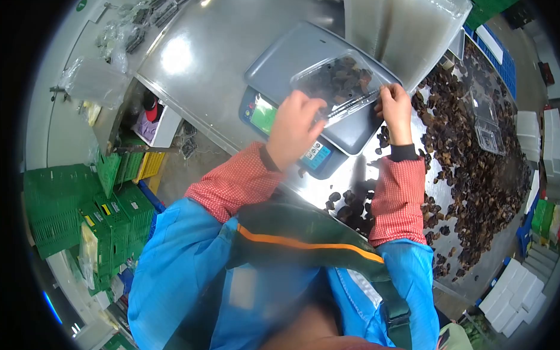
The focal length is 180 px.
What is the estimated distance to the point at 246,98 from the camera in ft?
1.504

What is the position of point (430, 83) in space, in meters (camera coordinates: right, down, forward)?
(0.492, -0.311, 0.399)

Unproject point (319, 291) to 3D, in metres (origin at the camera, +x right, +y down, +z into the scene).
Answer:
(0.040, 0.128, 0.169)

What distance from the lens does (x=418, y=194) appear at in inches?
10.35

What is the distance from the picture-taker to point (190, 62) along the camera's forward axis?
1.798ft

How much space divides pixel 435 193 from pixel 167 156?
1.815 m

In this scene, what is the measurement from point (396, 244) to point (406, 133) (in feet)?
0.671

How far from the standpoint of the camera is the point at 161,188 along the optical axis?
1.434 meters

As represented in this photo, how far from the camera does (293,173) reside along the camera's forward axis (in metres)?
0.537

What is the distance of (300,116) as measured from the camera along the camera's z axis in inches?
11.53

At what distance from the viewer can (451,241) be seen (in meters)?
0.428

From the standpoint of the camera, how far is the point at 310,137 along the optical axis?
316mm

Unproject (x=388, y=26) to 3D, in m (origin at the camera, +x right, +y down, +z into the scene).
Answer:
(0.224, -0.329, 0.248)

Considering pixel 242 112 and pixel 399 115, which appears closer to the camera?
pixel 399 115

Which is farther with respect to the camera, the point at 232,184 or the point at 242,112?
the point at 242,112

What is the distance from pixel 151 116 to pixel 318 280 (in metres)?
1.286

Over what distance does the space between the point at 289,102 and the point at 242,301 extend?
0.299 m

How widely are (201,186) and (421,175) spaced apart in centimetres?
39.7

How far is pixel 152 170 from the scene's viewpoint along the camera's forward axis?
52.17 inches

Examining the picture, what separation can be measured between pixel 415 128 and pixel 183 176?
156.8 centimetres
